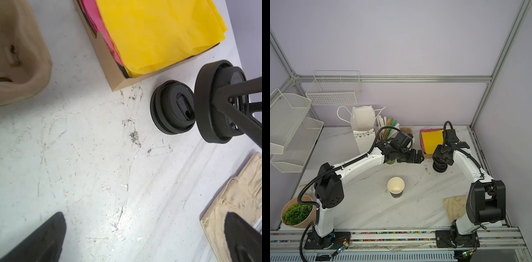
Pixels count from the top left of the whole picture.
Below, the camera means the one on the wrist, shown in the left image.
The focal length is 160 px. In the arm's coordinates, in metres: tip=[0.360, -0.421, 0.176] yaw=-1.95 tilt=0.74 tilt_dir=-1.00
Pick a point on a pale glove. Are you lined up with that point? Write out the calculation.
Pale glove: pixel (243, 195)
Spot straight below the gripper: (94, 182)
Gap right in the picture: about 0.335 m
Gap up in the picture: about -0.055 m
Picture right, in the arm's axes = (cos(yaw), sin(yaw)) = (cos(-1.95), sin(-1.95)) = (-0.370, -0.929)
Picture up, in the arm's axes = (-sin(yaw), cos(yaw)) = (0.929, -0.370)
Move = gap right * picture right + gap up * picture up = 0.335 * (-0.370, -0.929) + (-0.055) * (0.929, -0.370) = (-0.175, -0.291) m
Goal = tip + move = (0.360, -0.421) + (-0.175, -0.291) = (0.185, -0.712) m
Length of the move = sqrt((-0.175)^2 + (-0.291)^2) = 0.340 m
Lined up (within 0.02 m)? 0.340 >= 0.02, so no
